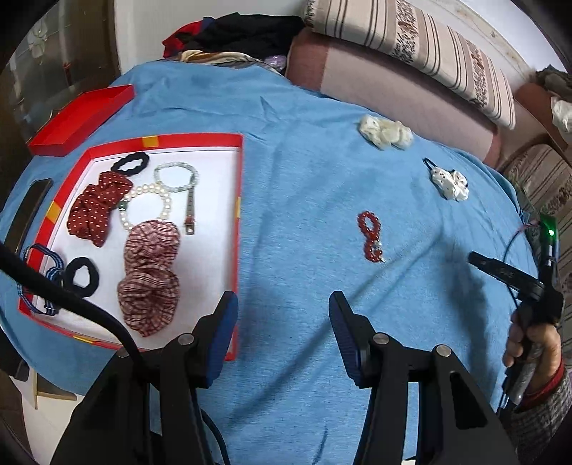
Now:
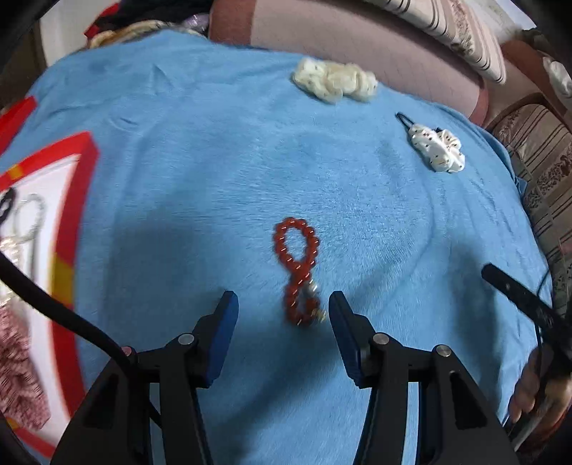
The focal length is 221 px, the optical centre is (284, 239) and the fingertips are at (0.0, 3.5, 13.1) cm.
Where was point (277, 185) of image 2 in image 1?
[359, 194]
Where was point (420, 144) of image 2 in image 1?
[437, 180]
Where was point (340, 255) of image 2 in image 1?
[390, 235]
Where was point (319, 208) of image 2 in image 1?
[379, 210]
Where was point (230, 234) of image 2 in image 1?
[338, 214]
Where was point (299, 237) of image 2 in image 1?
[370, 222]
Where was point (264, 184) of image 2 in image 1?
[352, 192]
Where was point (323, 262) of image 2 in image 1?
[382, 236]
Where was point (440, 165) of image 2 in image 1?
[450, 195]
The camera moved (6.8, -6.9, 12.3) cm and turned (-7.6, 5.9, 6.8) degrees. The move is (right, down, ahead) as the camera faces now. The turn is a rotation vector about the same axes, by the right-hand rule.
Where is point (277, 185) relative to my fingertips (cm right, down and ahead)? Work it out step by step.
Match in image 1: (359, 194)
Lens distortion: too large to triangulate
Depth ≈ 16.2 cm
Right of the camera = (x - centre x) · depth / focal length = (277 - 284) · 16.2 / 221 = -0.5 cm
Down from the camera = (y - centre y) · depth / focal length = (185 - 239) · 16.2 / 221 = -4.0 cm
Offset = (right, down, depth) - fingertips = (-0.5, -4.0, 16.2) - (0.0, 3.5, 13.1) = (-0.5, -7.5, 3.1) cm
If I closed now, would that point be between the fingertips? no
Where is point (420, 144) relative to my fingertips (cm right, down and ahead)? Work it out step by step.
Match in image 1: (437, 180)
Lens distortion: too large to triangulate
Depth ≈ 21.6 cm
Right of the camera ≈ 16.8 cm
Down from the camera ≈ -11.8 cm
Offset = (right, down, depth) - fingertips = (16.8, -11.8, 21.6) - (0.0, 3.5, 13.1) = (16.8, -15.3, 8.5) cm
If I closed now, would that point be between the fingertips? no
